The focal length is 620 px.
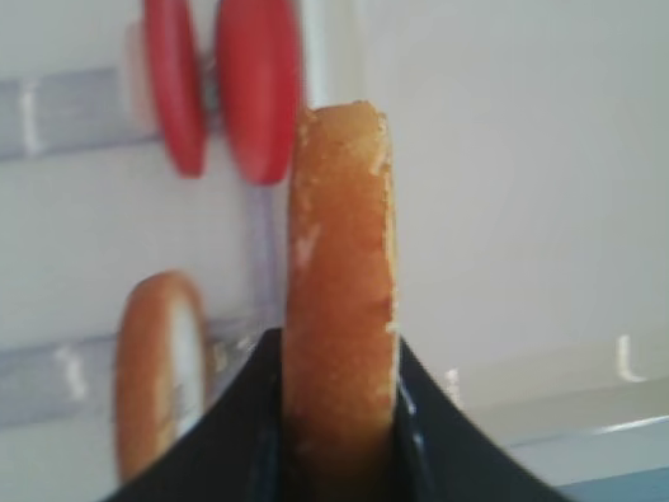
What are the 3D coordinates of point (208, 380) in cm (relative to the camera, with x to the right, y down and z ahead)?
(-4.7, 4.8, 23.6)

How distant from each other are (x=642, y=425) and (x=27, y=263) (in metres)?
0.303

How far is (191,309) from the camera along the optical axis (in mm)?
237

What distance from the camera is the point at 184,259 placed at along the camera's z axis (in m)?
0.288

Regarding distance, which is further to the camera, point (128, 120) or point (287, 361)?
point (128, 120)

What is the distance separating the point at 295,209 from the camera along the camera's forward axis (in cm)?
8.6

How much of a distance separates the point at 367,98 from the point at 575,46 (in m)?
0.101

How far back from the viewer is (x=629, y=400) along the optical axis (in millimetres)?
313

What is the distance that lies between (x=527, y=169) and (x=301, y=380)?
0.239 metres

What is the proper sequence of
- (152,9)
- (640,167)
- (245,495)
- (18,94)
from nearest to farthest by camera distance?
(245,495), (152,9), (18,94), (640,167)

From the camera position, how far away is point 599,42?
28.9 centimetres

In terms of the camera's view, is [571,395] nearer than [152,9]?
No

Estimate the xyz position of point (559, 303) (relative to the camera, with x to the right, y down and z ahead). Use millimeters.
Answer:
(109, 25, 306)

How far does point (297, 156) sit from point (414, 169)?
0.687ft

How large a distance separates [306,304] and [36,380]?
0.247 m

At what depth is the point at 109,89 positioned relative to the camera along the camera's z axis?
27.6 cm

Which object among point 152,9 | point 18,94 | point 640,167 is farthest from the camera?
point 640,167

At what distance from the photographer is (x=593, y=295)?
307mm

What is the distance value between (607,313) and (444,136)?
11.8 cm

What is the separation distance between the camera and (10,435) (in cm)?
28.8

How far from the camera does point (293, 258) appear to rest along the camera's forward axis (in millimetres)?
85

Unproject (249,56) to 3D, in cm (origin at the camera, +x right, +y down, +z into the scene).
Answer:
(-2.9, -6.6, 20.7)
